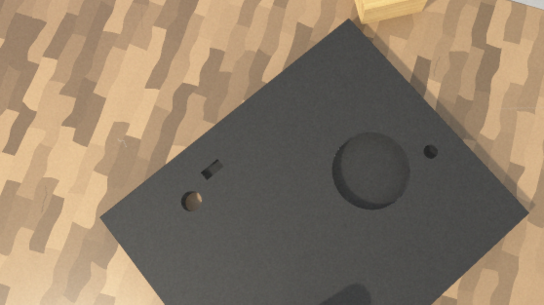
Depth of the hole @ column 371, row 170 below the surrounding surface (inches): 0.3
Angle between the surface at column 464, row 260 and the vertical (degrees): 90
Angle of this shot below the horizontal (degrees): 80
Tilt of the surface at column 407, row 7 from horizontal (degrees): 90
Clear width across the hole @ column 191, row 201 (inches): 0.4
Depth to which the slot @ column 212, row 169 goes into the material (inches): 0.2
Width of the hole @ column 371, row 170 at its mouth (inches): 1.7
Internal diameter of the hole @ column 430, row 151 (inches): 0.3
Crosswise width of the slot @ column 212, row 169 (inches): 0.2
